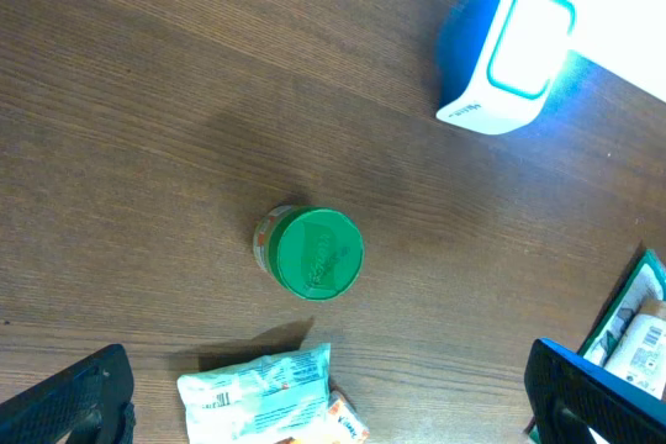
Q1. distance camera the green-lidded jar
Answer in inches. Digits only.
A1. 10.9

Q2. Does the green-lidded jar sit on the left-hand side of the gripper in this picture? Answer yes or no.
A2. Yes.

